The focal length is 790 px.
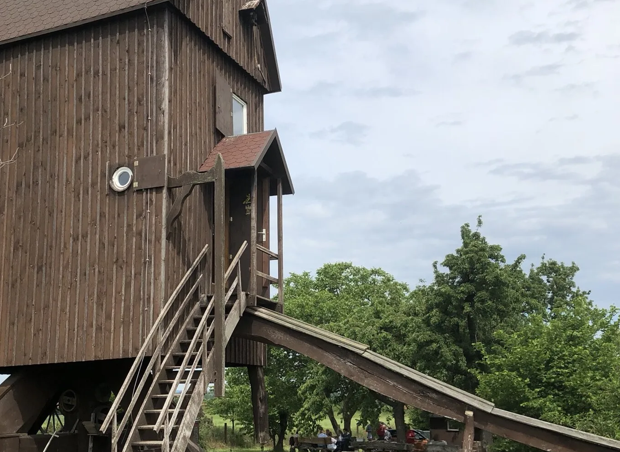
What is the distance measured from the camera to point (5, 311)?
1398 centimetres

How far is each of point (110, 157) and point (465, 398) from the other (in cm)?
720

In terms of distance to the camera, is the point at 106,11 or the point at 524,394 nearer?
the point at 106,11

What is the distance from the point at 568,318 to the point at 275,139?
990cm

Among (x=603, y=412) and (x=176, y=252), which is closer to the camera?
(x=176, y=252)

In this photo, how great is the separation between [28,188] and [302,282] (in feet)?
125

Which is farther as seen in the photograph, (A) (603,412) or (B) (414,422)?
(B) (414,422)

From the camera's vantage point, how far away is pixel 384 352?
108ft

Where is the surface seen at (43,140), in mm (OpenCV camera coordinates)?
(-4915, -1577, 14177)

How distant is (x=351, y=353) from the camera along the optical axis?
43.3ft

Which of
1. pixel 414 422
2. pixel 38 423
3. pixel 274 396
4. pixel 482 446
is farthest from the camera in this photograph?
pixel 414 422

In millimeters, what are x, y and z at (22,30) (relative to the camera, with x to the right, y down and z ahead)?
(-5501, -3753, 14674)

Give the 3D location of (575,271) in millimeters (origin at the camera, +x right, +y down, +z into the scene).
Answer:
(18251, 3138, 55652)

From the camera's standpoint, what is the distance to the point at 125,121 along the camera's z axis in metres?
13.6

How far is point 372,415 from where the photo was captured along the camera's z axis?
1344 inches

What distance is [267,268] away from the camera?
15.9 meters

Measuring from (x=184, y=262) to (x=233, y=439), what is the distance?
23.6 meters

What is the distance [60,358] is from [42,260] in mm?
1788

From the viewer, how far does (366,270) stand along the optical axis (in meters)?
53.9

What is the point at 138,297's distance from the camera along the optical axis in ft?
42.4

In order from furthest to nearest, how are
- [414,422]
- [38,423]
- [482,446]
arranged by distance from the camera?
[414,422] → [38,423] → [482,446]

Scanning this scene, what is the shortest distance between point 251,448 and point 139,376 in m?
21.1

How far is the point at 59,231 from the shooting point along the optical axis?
45.2 feet
